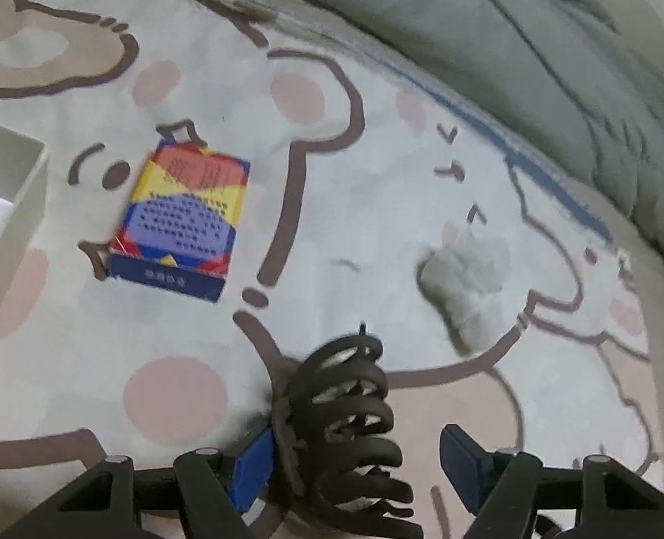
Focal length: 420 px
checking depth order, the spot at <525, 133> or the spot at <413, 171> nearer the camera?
the spot at <413, 171>

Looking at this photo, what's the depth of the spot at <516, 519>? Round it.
6 cm

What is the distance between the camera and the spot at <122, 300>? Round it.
18 cm

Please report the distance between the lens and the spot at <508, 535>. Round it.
6 cm

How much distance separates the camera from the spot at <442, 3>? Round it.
45 cm

